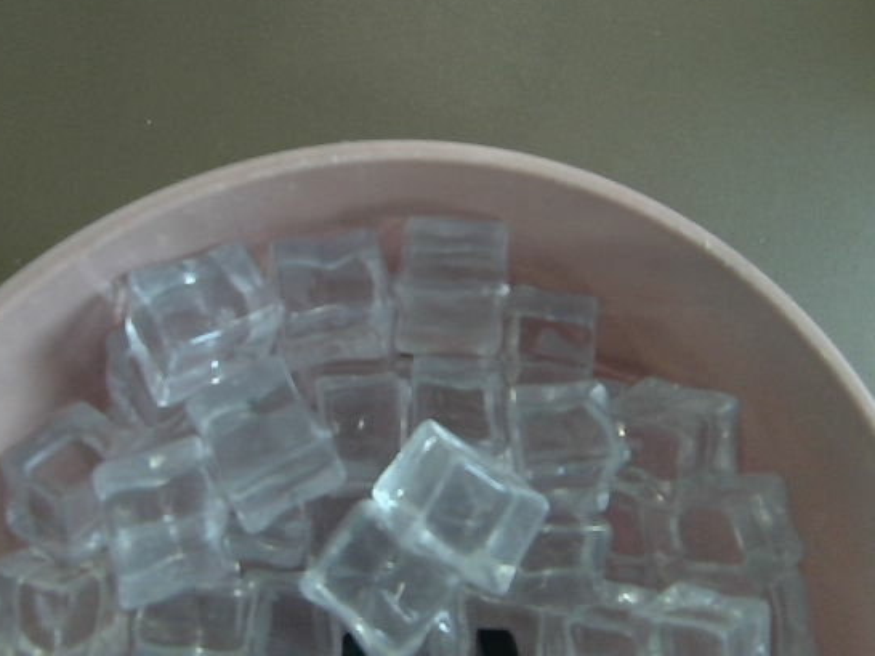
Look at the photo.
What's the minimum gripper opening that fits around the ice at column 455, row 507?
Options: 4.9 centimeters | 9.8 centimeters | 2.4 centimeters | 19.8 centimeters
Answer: 2.4 centimeters
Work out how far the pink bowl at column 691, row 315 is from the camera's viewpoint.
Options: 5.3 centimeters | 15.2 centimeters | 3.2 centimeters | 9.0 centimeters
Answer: 15.2 centimeters
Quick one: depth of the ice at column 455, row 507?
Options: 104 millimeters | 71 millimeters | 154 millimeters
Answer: 154 millimeters
